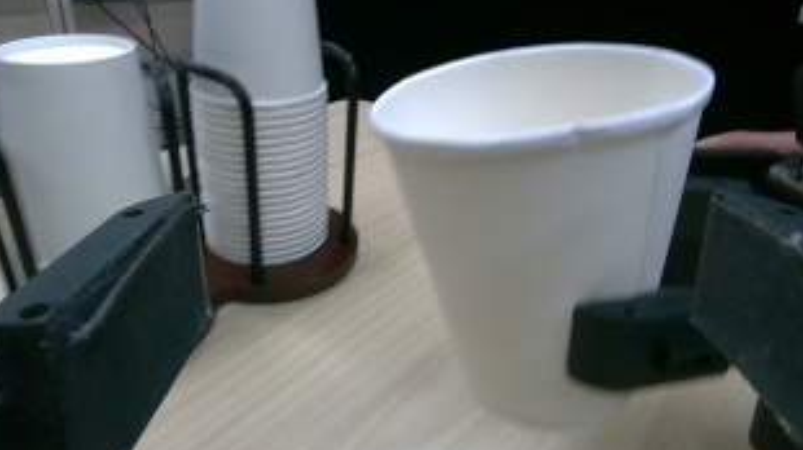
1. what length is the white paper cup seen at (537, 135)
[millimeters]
~97 mm
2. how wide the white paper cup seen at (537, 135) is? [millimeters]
~67 mm
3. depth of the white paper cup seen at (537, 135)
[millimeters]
~114 mm
